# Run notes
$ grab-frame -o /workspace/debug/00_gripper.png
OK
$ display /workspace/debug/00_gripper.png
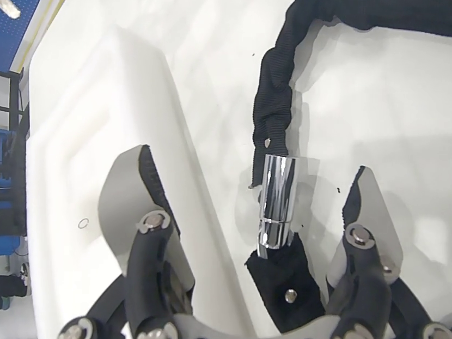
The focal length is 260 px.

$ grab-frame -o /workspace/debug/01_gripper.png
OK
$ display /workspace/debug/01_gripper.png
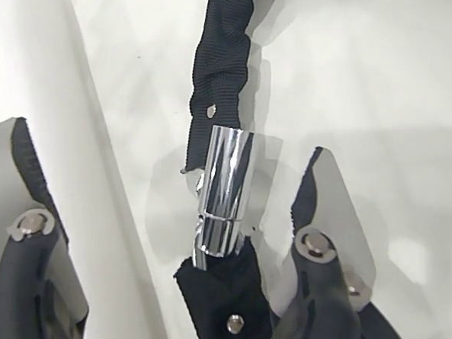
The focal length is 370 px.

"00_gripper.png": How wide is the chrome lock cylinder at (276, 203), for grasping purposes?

That'd be about 0.02 meters.

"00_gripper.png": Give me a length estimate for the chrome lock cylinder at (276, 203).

I'd put the chrome lock cylinder at (276, 203) at 0.05 meters.

